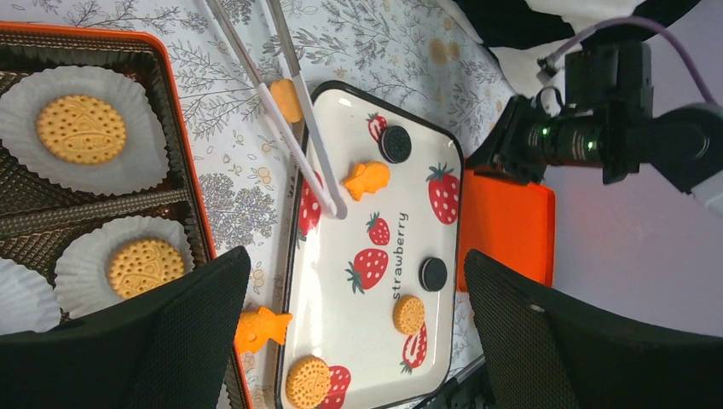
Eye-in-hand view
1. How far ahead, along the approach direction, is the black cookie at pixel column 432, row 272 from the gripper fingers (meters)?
Roughly 0.169m ahead of the tips.
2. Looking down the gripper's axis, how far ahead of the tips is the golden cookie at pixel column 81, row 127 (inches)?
About 4.7in.
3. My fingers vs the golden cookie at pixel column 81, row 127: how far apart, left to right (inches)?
That's 7.5in left.
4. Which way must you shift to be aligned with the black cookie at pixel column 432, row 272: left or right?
Right!
